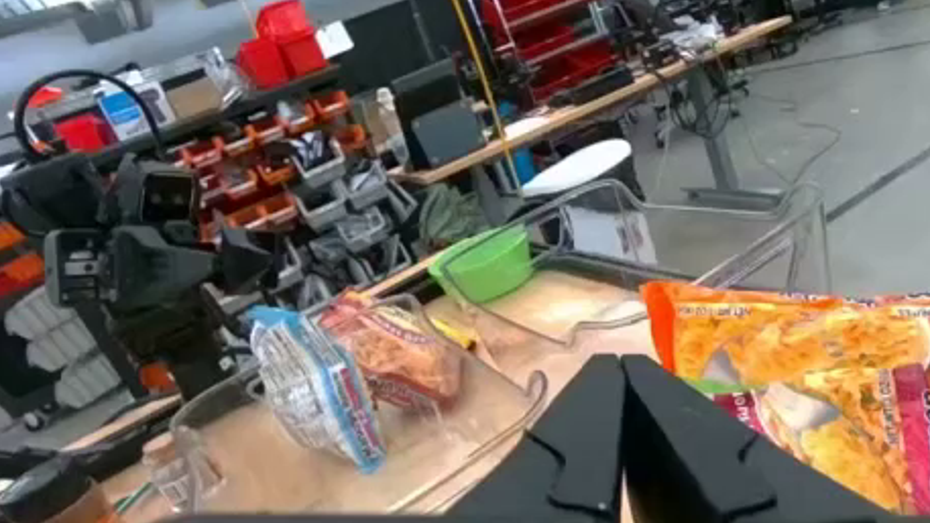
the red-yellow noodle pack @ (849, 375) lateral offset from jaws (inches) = right 4
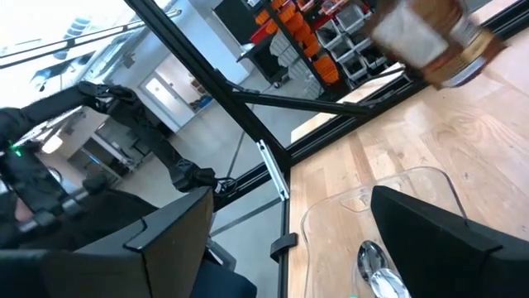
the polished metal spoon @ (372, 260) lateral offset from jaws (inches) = right 5
